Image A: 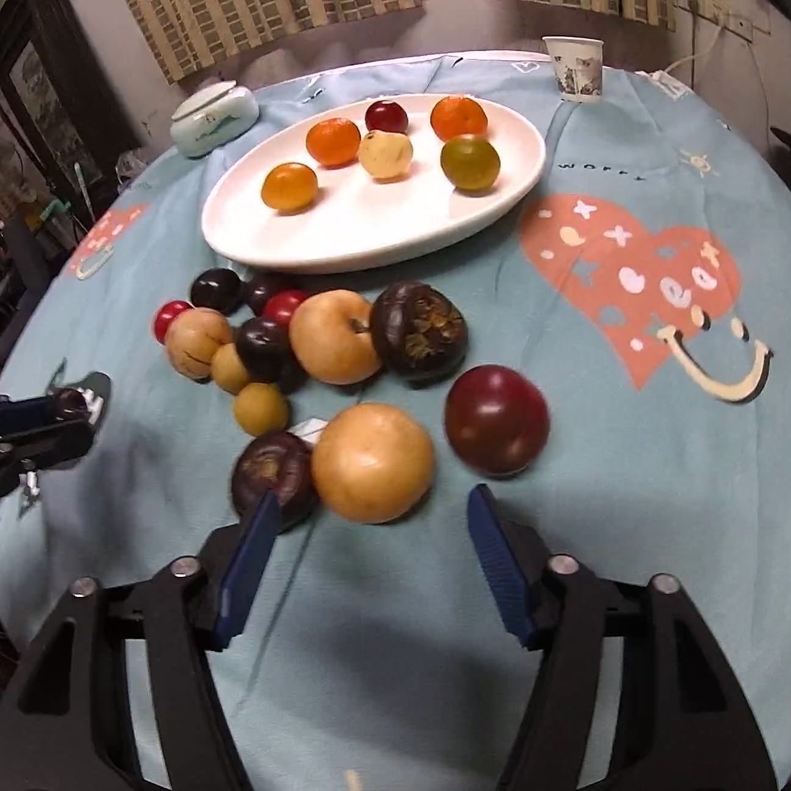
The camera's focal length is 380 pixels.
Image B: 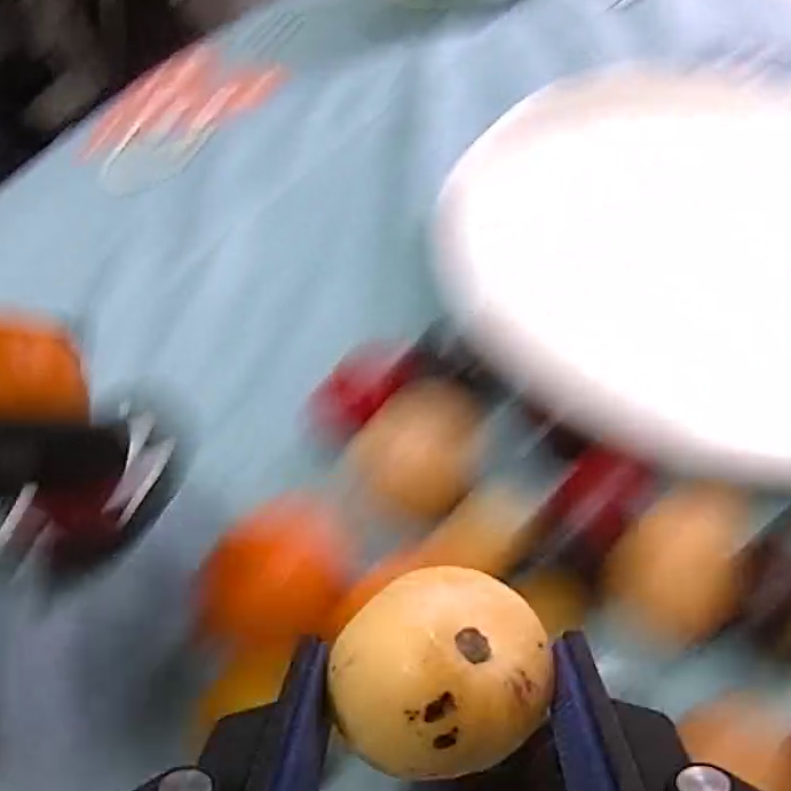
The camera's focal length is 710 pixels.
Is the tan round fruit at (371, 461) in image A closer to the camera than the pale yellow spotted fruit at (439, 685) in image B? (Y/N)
N

